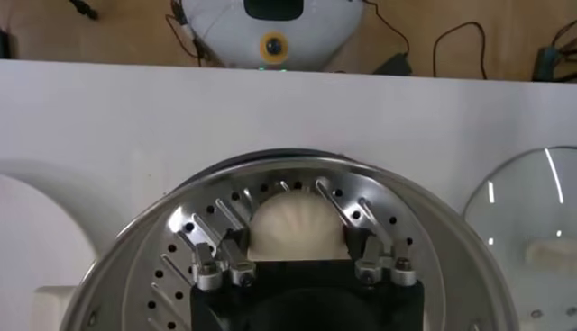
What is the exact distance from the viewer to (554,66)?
1.142 metres

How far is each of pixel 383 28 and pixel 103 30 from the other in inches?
39.95

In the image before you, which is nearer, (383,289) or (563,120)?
(383,289)

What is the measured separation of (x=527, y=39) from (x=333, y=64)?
799 millimetres

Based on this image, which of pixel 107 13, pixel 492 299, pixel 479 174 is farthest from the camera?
pixel 107 13

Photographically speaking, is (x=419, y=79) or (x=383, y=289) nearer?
(x=383, y=289)

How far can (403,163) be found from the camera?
1.342 ft

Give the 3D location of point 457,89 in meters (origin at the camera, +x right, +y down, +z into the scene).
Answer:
(0.229, -0.112, 0.404)

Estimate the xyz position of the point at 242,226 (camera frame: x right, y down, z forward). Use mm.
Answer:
(-40, 45, 243)

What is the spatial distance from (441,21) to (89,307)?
135.1 centimetres

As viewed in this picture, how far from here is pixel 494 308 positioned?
0.200 meters

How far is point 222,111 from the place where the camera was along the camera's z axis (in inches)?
14.94

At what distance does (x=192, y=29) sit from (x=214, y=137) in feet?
2.088

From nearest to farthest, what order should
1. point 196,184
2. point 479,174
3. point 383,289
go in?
point 383,289 < point 196,184 < point 479,174

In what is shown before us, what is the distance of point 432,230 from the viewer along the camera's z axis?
24.2 centimetres

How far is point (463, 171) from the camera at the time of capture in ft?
1.373

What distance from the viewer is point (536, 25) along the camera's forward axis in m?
1.169

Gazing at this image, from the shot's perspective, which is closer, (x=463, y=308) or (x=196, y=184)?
(x=196, y=184)

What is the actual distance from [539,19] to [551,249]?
1.243 meters

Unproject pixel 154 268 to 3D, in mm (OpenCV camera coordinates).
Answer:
(-112, 81, 243)

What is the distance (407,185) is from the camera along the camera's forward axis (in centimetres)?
18.1

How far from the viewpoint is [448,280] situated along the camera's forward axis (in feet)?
0.799

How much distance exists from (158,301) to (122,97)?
0.253 meters
